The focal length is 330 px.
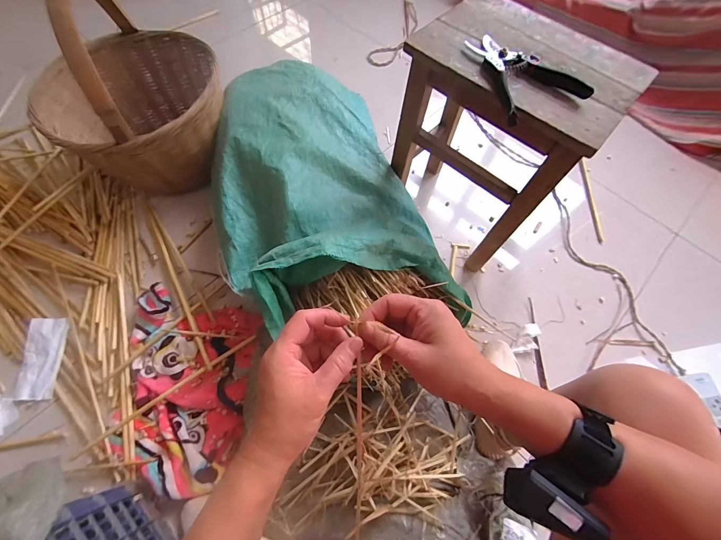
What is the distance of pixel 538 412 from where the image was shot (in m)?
0.251

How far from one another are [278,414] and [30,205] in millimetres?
1078

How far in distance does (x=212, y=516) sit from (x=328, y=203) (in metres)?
0.538

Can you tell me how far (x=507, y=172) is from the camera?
1.149 m

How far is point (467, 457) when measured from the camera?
2.153 ft

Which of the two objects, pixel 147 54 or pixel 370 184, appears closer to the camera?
pixel 370 184

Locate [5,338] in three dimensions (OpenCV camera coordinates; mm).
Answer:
(-826, 159, 756)

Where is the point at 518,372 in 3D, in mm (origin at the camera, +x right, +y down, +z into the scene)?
(358, 232, 737)

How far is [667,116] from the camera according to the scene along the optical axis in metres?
1.177

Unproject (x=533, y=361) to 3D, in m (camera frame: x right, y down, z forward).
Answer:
(0.417, 0.220, 0.781)

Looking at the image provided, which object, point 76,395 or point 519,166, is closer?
point 76,395

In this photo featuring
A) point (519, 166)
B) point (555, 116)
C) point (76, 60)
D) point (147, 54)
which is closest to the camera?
point (555, 116)

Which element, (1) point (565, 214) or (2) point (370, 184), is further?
(1) point (565, 214)

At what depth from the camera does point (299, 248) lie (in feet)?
1.813

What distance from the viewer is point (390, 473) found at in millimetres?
606

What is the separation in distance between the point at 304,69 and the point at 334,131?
230mm

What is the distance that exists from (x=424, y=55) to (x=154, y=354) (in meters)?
0.805

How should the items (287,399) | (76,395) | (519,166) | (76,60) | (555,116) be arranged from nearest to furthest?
1. (287,399)
2. (555,116)
3. (76,60)
4. (76,395)
5. (519,166)

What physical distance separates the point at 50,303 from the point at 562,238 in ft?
4.387

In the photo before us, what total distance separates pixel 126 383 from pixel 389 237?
2.155 feet

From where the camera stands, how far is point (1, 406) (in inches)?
27.22

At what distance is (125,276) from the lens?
0.818m

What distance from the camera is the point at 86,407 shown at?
0.699 m
